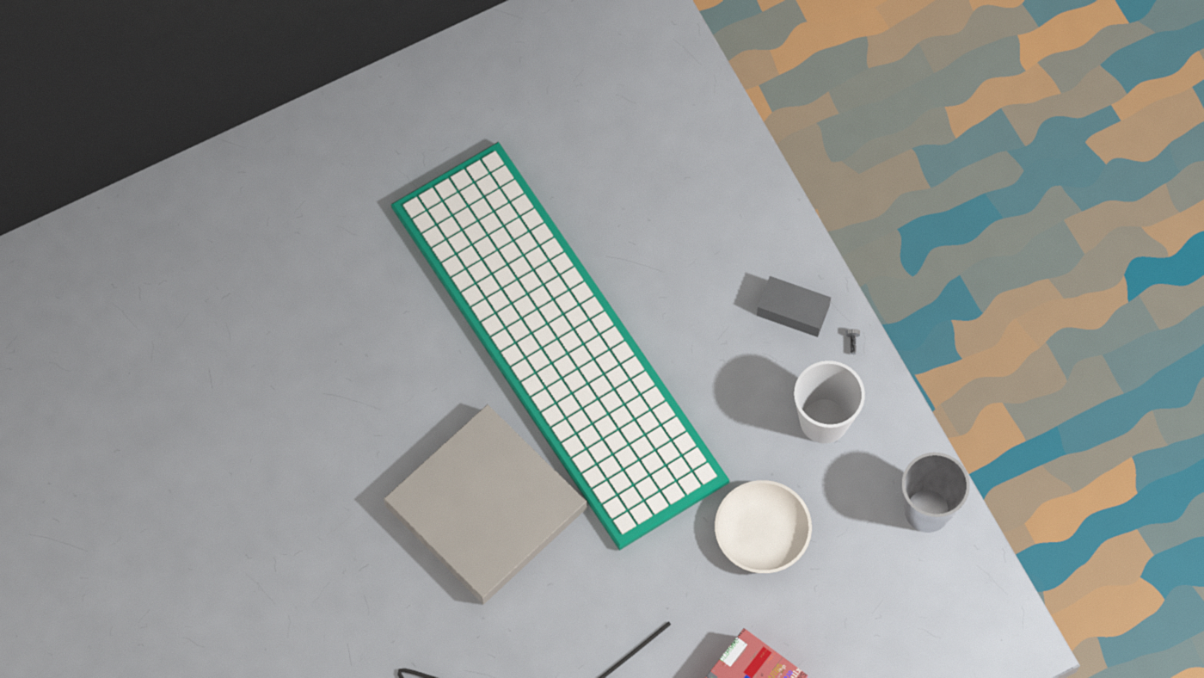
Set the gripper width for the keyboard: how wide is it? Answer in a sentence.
Measured across, the keyboard comes to 0.13 meters.

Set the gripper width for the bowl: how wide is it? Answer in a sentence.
Measured across, the bowl comes to 0.09 meters.

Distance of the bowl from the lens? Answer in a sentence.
Seen from the camera, the bowl lies at a depth of 3.17 meters.

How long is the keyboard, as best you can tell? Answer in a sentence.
The estimated length of the keyboard is 0.43 meters.

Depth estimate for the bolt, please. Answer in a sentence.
The camera is separated from the bolt by 3.23 meters.

